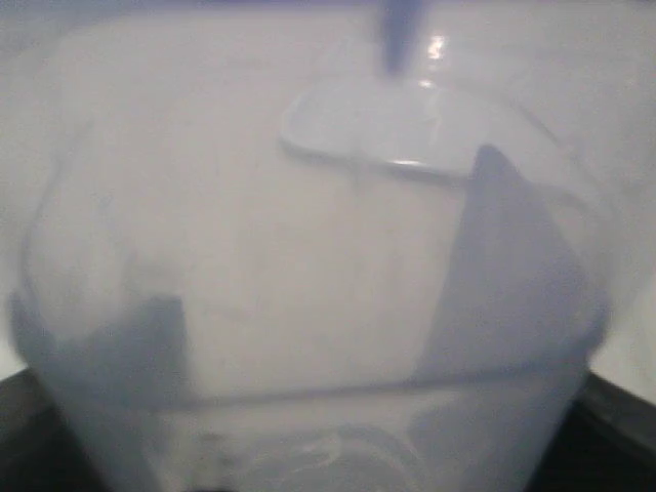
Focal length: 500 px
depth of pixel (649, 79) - 330 mm
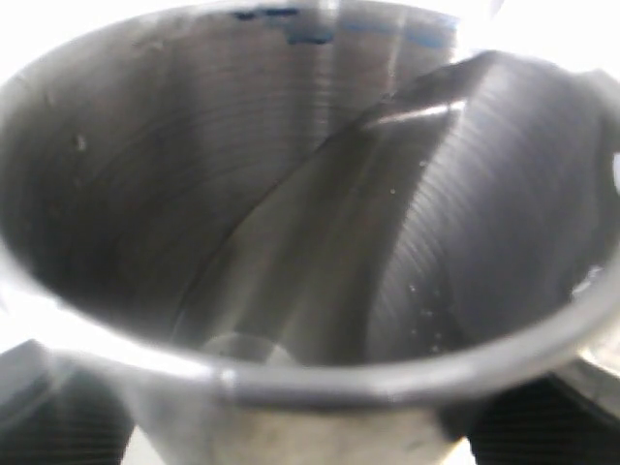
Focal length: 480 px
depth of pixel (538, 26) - 402 mm
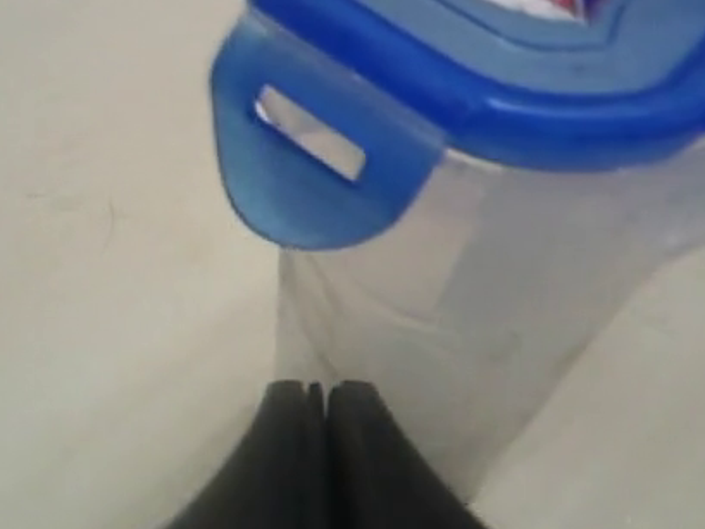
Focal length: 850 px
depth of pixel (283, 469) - 94 mm
